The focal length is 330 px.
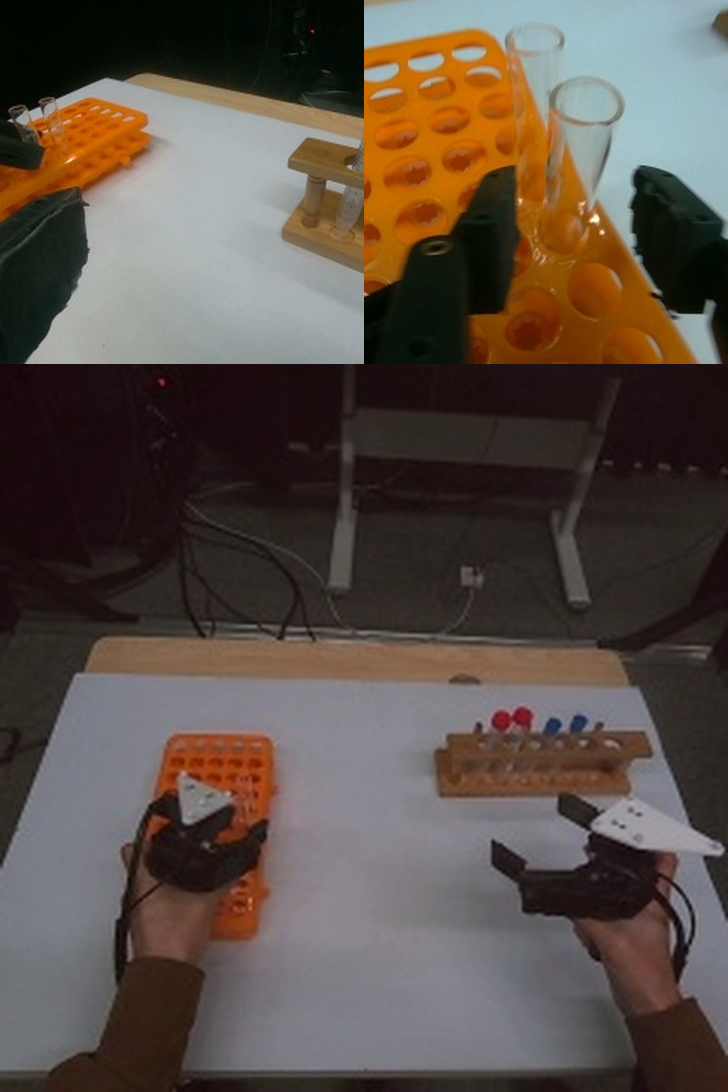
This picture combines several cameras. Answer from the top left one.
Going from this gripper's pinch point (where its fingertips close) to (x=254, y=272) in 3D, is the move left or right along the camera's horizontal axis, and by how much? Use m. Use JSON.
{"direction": "right", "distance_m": 0.038}

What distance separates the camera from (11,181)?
0.324m

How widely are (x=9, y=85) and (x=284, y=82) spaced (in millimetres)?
1276

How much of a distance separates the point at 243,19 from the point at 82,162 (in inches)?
51.71

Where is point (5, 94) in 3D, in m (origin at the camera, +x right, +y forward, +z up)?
(-0.561, 1.101, 0.279)

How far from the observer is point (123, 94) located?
0.593 metres

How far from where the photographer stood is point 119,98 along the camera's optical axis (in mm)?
583

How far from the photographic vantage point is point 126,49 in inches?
59.04

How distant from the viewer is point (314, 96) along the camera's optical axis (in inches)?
73.88

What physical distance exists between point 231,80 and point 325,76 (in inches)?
32.82

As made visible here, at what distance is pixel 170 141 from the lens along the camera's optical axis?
1.440 feet

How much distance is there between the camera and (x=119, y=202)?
35.1 centimetres

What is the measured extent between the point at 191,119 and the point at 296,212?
24.9 centimetres

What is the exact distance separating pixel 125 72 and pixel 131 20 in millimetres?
222

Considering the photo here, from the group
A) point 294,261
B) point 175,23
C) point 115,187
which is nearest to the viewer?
point 294,261

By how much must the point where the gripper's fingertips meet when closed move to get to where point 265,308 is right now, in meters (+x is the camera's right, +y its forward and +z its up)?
(0.041, 0.120, -0.082)

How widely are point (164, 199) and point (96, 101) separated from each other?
0.195 meters

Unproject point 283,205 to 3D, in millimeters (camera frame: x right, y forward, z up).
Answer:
(98, 312, -23)

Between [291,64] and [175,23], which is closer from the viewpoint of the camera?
[175,23]

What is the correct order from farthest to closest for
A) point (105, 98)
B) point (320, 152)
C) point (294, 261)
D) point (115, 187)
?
point (105, 98) → point (115, 187) → point (294, 261) → point (320, 152)

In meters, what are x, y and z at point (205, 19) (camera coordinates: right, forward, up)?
(0.109, 1.487, 0.741)

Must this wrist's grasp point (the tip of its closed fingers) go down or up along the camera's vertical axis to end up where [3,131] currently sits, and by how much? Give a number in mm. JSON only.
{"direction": "up", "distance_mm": 56}

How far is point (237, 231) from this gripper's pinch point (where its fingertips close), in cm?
19.0

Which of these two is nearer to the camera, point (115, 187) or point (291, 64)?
point (115, 187)

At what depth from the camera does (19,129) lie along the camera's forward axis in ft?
1.017

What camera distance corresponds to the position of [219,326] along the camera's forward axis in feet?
0.743

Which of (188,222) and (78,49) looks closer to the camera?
(188,222)
